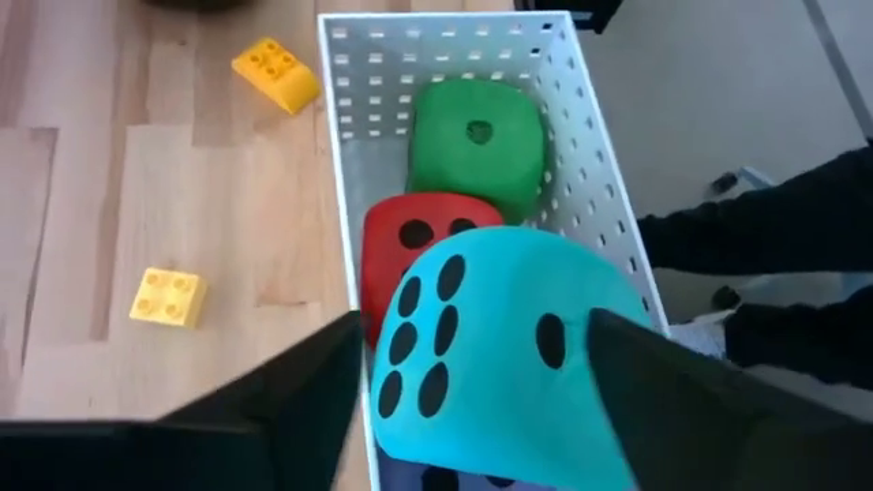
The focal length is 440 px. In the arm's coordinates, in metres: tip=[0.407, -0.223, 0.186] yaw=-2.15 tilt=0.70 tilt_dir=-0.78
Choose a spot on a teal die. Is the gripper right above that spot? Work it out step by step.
Teal die: pixel (497, 358)
Where the gripper would land: (465, 336)
Gap right in the image ≈ 0.007 m
Gap up in the image ≈ -0.006 m
Image right, in the arm's axes = (cos(yaw), sin(yaw)) = (cos(-2.15), sin(-2.15)) = (-0.547, -0.837)
Image up, in the arm's axes = (-sin(yaw), cos(yaw)) = (0.837, -0.547)
Move = gap right × image right + gap up × image up = 0.007 × (-0.547, -0.837) + (-0.006) × (0.837, -0.547) = (-0.009, -0.003) m
New position = tip + move = (0.407, -0.223) + (-0.009, -0.003) = (0.398, -0.226) m
Length of the move = √((-0.009)² + (-0.003)²) = 0.009 m
Lined up (within 0.02 m)? 0.009 < 0.02, so yes
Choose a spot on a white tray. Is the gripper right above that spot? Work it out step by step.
White tray: pixel (600, 164)
Where the gripper would land: (465, 336)
Gap right in the image ≈ 0.090 m
Gap up in the image ≈ 0.102 m
Image right, in the arm's axes = (cos(yaw), sin(yaw)) = (cos(-2.15), sin(-2.15)) = (-0.547, -0.837)
Image up, in the arm's axes = (-sin(yaw), cos(yaw)) = (0.837, -0.547)
Move = gap right × image right + gap up × image up = 0.090 × (-0.547, -0.837) + 0.102 × (0.837, -0.547) = (0.036, -0.131) m
New position = tip + move = (0.407, -0.223) + (0.036, -0.131) = (0.443, -0.354) m
Length of the move = √(0.036² + (-0.131)²) = 0.136 m
Lined up (within 0.02 m)? 0.136 ≥ 0.02, so no
